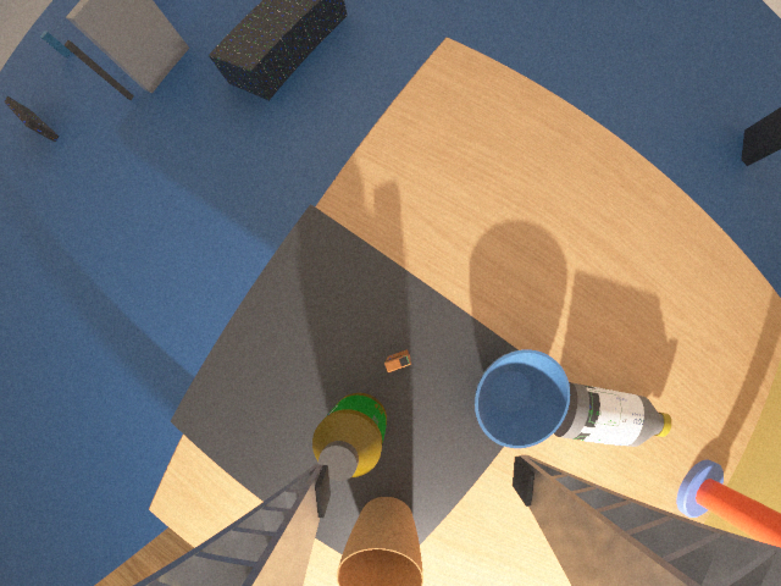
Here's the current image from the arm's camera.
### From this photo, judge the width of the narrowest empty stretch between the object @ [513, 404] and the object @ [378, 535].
124 mm

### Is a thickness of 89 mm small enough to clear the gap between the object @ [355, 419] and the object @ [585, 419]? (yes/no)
yes

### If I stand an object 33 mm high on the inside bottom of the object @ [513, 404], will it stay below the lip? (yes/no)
yes

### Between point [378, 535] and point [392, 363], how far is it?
165 mm

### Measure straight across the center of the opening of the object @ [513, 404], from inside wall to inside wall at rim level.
96 mm

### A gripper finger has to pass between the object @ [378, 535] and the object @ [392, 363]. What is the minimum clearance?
154 mm

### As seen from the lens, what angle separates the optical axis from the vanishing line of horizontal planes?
85°

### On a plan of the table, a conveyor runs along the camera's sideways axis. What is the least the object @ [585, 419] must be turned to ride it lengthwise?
14°

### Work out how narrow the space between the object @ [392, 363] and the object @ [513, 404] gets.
70 mm

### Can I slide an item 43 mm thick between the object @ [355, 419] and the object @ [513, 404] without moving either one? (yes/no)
yes

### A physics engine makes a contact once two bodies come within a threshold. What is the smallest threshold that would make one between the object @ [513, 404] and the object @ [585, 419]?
7 mm

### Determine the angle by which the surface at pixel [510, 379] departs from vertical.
89°

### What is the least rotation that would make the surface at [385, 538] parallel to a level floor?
89°

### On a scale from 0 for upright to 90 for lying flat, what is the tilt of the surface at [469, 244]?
90°

